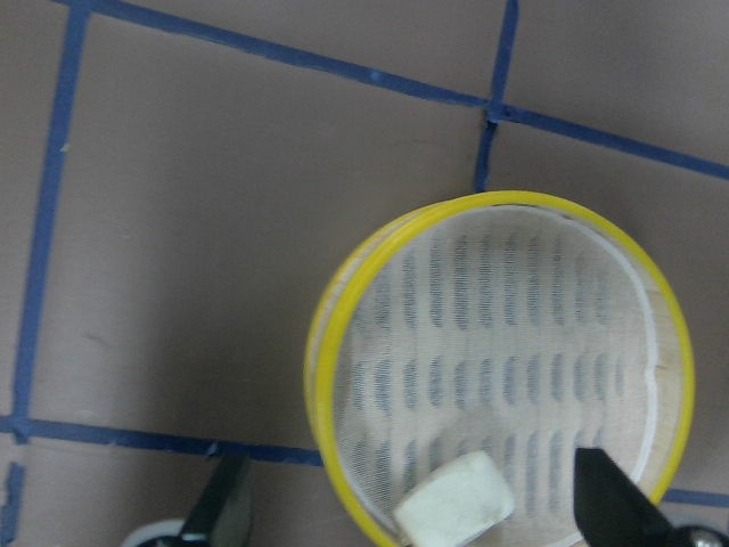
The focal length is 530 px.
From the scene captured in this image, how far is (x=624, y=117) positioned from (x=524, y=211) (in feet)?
0.42

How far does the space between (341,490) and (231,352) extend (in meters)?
0.10

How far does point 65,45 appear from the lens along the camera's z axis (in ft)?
0.95

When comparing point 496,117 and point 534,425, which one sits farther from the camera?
point 496,117

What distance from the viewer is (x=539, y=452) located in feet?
1.04

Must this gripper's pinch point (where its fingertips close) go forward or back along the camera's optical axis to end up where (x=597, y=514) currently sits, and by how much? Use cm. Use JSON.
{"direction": "back", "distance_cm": 2.9}

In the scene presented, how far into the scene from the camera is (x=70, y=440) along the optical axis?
0.30 m

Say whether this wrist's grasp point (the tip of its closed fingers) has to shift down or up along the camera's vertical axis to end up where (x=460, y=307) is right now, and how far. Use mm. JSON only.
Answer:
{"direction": "up", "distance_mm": 39}

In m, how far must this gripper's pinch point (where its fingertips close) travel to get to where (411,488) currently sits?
0.15

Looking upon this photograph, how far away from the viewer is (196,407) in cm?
31.3

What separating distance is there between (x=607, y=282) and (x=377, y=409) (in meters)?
0.15

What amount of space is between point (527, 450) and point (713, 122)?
0.869 ft

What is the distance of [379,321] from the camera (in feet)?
0.96

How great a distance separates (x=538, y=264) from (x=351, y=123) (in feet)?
0.46

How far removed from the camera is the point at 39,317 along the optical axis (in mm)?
294

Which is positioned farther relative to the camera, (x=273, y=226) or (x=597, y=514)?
(x=273, y=226)

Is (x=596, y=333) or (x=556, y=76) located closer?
(x=596, y=333)

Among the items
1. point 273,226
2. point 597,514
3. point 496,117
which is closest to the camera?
point 597,514

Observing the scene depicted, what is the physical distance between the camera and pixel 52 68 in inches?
11.34

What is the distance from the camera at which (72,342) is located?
0.30m

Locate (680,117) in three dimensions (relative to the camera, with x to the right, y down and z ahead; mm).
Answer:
(217, -109, 365)

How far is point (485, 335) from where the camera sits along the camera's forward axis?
1.014 feet

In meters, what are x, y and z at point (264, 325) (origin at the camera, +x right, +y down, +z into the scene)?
(-0.062, 0.030, 0.318)

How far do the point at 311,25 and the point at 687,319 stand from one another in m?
0.32

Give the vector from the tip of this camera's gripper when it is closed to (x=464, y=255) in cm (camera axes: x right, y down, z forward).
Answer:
(4.3, -6.9, 14.2)

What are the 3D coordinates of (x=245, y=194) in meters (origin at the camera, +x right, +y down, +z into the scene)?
(-0.072, -0.048, 0.312)

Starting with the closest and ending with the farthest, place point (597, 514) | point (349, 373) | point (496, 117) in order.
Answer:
point (597, 514), point (349, 373), point (496, 117)
